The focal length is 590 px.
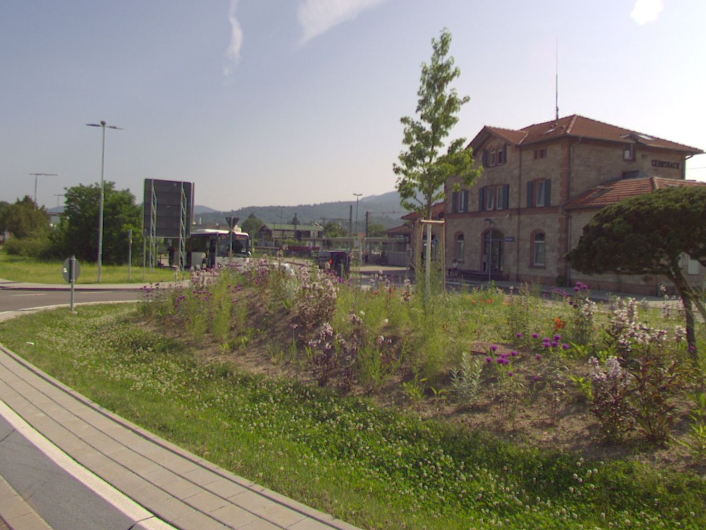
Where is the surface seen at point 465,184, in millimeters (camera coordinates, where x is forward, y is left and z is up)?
(14445, -2732, 1907)

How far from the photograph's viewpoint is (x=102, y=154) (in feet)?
99.7

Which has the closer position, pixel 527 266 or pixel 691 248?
pixel 691 248

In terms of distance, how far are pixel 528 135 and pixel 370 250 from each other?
2925cm

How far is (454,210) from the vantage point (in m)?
45.6

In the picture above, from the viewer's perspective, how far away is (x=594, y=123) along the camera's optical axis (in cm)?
4002

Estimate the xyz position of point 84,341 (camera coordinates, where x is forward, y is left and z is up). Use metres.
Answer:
(10.78, 4.84, -1.34)

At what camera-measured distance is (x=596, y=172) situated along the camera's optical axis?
116 ft

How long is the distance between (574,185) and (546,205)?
2028mm

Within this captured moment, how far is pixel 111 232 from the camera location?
48.5m

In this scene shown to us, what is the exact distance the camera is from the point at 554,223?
35.4 meters

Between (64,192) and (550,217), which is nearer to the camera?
(550,217)

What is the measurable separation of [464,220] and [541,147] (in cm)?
951

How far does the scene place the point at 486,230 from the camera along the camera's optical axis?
136ft

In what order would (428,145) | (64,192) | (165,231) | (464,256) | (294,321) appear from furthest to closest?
(64,192), (464,256), (165,231), (428,145), (294,321)

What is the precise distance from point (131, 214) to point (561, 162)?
33654 mm

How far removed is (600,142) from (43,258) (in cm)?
4678

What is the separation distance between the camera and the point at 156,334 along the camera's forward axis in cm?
1023

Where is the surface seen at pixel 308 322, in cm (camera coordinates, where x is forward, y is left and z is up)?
(790, 59, -74)

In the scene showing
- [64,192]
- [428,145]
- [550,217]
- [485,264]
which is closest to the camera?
[428,145]

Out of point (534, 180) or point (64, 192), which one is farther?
point (64, 192)

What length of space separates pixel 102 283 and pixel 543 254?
2561cm

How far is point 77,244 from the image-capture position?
50.5m
